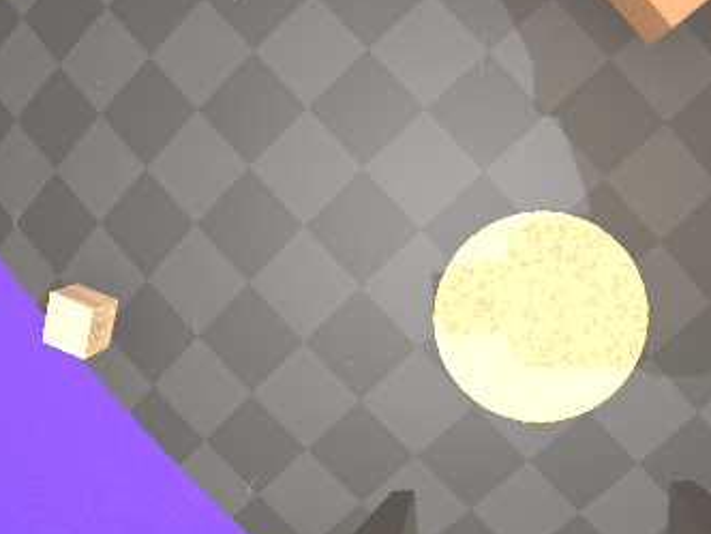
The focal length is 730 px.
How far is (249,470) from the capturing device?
38.2 centimetres

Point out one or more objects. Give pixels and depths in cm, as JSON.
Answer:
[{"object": "cube", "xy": [80, 320], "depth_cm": 35.8}, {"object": "coaster", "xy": [540, 316], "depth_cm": 33.8}]

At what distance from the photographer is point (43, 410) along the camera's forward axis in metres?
1.188

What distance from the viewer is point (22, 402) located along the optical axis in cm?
119.5

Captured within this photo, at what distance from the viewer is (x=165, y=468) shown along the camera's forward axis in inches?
45.54

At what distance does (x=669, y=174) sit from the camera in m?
0.322

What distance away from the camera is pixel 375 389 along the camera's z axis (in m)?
0.362
